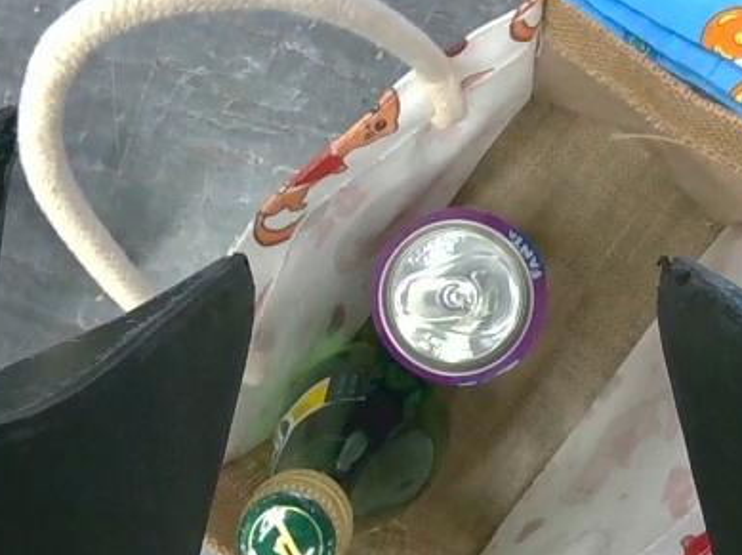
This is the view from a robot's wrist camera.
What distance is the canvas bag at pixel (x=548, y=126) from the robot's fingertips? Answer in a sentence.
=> The canvas bag at pixel (x=548, y=126) lies roughly 9.3 inches from the fingertips.
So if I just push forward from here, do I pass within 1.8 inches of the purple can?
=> No
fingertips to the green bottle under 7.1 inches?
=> Yes
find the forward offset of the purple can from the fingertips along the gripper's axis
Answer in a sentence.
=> Along the gripper's pointing direction, the purple can lies ahead of the fingertips by 2.3 inches.
